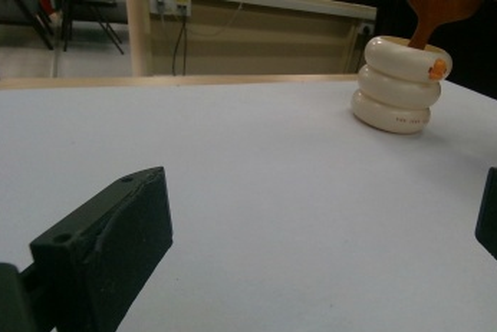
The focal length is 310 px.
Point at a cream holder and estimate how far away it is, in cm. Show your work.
Location: (402, 72)
Edges: (388, 129), (411, 48)
Size in pixels = sqrt((411 - 388)^2 + (129 - 48)^2) = 84 px
True size: about 9.3 cm
Depth = focal length * true size / size in pixels = 310 * 9.3 / 84 = 34.3 cm
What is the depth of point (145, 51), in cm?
146.8
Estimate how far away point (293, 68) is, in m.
1.875
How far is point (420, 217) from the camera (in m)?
0.249
